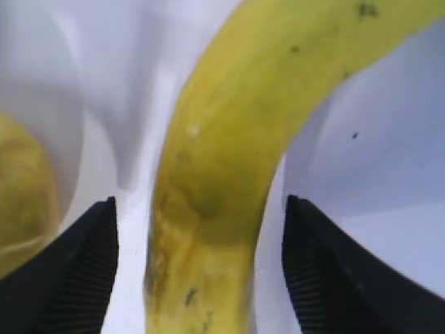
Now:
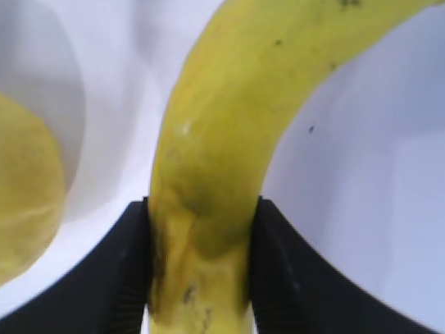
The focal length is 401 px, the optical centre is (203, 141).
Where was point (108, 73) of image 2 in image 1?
[109, 75]
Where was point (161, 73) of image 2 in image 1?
[170, 73]
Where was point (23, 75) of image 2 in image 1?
[12, 81]
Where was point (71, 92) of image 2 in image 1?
[68, 98]
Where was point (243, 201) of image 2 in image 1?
moved
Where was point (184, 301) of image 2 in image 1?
moved
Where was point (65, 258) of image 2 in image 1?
hidden
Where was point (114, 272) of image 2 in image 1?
on the gripper
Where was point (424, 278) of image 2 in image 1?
out of view
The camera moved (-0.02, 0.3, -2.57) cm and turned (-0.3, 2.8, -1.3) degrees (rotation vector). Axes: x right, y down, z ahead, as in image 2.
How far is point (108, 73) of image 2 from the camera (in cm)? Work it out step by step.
In image 1: (109, 75)
Lens distortion: small
Corrected for the turn = (109, 75) rotated by (0.3, -2.8, 1.3) degrees = (90, 70)
Parallax in x = 90 − 108 = -18 px
Pixels from centre = 90 − 203 = -113 px
Depth = (focal length × move right − pixels from centre × move ahead) ÷ parallax = (401 × (-0.02) − (-113) × (-2.57)) ÷ (-18) = (-8.02 − 290.41) ÷ (-18) = -298.43 ÷ (-18) = 16.6 cm
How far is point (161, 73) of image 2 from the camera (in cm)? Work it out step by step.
In image 1: (170, 73)
Lens distortion: small
Corrected for the turn = (170, 73) rotated by (0.3, -2.8, 1.3) degrees = (152, 70)
Parallax in x = 152 − 161 = -9 px, too small to triangulate
Depth ≈ 15.9 cm
